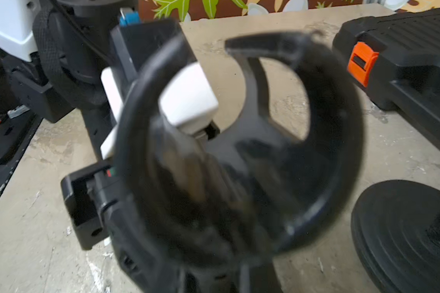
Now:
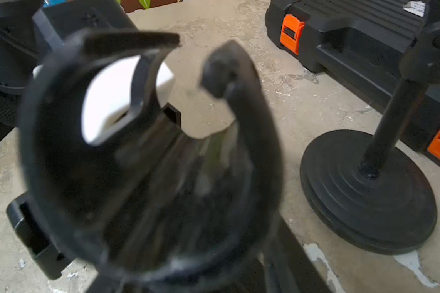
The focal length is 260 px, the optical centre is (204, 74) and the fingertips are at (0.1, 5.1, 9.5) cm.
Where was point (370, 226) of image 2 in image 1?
out of view
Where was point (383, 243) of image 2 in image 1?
out of view
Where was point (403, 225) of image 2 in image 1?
out of view
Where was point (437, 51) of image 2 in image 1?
out of view
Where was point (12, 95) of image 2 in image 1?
[80, 81]
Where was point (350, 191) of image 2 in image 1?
[413, 256]
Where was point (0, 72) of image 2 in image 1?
[75, 60]
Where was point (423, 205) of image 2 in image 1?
out of view
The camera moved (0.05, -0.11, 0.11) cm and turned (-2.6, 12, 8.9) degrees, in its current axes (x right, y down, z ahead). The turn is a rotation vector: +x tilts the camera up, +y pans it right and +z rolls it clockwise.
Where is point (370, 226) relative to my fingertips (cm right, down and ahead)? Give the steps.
Same point in image 1: out of view, so can't triangulate
Depth by eye ≈ 20.8 cm
Right of the camera ≈ 13.3 cm
Down from the camera ≈ 11.4 cm
From the fingertips = (right, down, depth) - fingertips = (13.3, 11.4, 20.8) - (0.1, 5.1, 9.5) = (13.2, 6.3, 11.3) cm
Between the fingers? no
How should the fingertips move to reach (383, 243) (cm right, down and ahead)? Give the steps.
Same point in image 1: out of view, so can't triangulate
Depth by eye ≈ 20.3 cm
Right of the camera ≈ 14.0 cm
Down from the camera ≈ 12.3 cm
From the fingertips = (right, down, depth) - fingertips = (14.0, 12.3, 20.3) - (0.1, 5.1, 9.5) = (13.9, 7.2, 10.8) cm
Between the fingers? no
